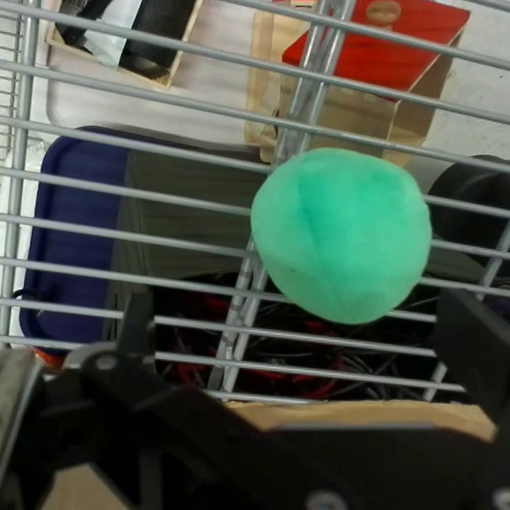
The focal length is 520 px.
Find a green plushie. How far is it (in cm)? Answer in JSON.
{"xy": [342, 229], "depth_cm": 17.0}
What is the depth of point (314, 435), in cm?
9.6
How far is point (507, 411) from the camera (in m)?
0.092
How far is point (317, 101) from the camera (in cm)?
21.0
